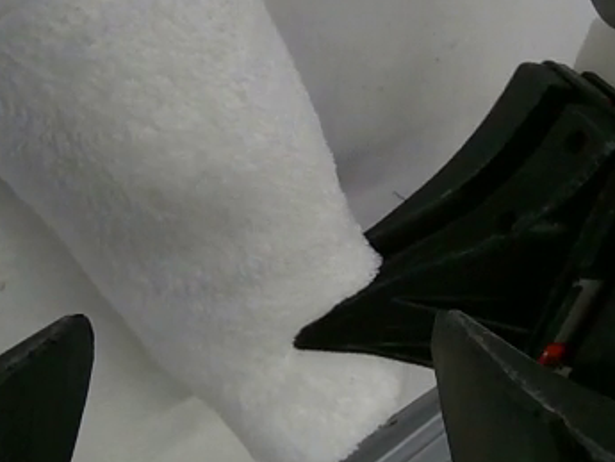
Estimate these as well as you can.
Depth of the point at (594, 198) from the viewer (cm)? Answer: Approx. 21.1 cm
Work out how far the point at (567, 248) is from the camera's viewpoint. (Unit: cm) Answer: Approx. 22.0 cm
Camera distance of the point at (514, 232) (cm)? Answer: Approx. 21.6 cm
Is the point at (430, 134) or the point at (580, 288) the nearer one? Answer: The point at (580, 288)
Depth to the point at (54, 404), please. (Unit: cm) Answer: Approx. 12.4 cm
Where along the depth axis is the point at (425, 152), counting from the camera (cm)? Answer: Approx. 38.6 cm
